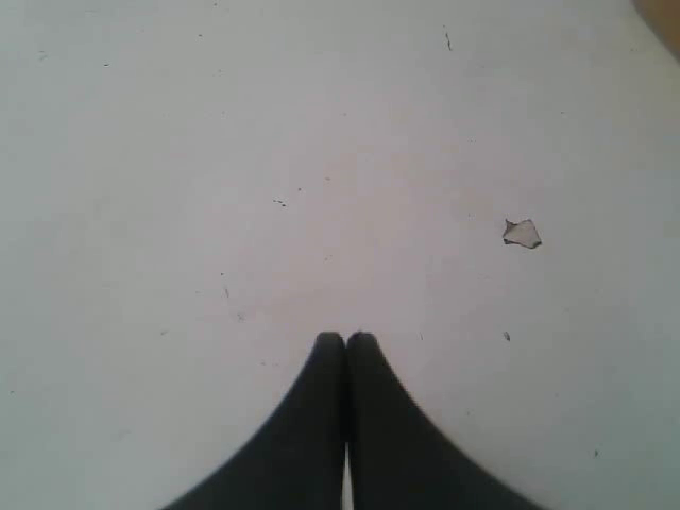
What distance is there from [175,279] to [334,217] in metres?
0.090

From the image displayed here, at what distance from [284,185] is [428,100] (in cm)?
13.1

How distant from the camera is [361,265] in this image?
0.268 m

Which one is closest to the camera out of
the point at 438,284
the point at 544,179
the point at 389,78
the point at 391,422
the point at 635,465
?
the point at 391,422

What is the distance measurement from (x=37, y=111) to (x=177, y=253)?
0.576 ft

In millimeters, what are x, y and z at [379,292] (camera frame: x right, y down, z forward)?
(20, 30, 256)

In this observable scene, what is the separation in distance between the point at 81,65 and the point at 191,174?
16.2cm

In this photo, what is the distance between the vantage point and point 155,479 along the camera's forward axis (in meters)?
0.201

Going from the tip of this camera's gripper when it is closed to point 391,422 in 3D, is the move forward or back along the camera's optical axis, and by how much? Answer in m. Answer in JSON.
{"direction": "back", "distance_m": 0.039}

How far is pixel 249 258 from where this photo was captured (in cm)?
27.1

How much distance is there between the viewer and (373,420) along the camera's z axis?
81mm

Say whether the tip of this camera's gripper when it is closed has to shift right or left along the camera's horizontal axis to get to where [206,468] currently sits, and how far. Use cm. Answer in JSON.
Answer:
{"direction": "left", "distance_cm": 5.3}

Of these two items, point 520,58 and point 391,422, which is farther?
point 520,58

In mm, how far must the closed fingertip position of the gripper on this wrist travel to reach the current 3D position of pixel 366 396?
32

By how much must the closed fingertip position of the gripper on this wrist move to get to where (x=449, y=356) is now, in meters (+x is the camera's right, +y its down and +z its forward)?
(0.047, 0.024, 0.113)

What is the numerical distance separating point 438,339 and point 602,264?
0.099 metres

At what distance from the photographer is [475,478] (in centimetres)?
6.5

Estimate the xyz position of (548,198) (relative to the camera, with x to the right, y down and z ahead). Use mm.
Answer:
(120, -19, 302)

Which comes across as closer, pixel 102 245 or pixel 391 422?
pixel 391 422

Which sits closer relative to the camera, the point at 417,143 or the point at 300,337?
the point at 300,337

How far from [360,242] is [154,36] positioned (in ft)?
0.905

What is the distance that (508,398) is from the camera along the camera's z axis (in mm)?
219

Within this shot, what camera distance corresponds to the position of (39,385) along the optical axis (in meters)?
0.228

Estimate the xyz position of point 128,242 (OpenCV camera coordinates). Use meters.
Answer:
(-0.113, 0.006, 0.281)

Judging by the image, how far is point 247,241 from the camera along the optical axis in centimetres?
28.0

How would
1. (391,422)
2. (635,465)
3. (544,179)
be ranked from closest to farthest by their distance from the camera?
(391,422), (635,465), (544,179)

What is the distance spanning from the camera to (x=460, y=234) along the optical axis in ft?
0.925
